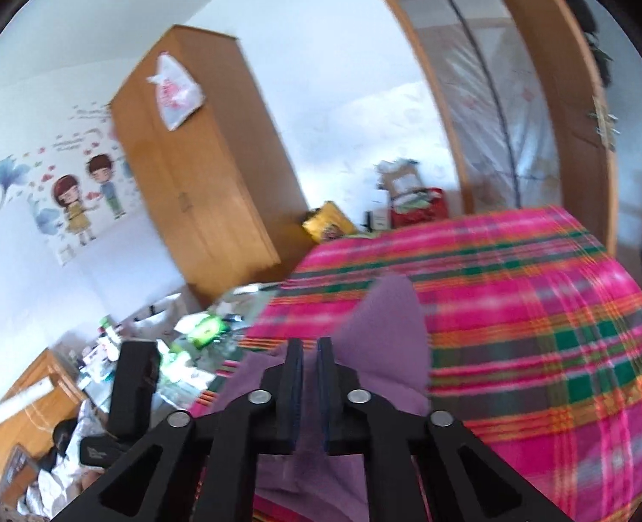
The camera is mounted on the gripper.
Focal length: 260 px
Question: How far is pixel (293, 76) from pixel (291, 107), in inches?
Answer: 7.9 inches

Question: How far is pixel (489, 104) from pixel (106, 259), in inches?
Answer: 99.4 inches

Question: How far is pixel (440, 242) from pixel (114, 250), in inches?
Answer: 65.0 inches

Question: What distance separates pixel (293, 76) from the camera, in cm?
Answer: 128.4 centimeters

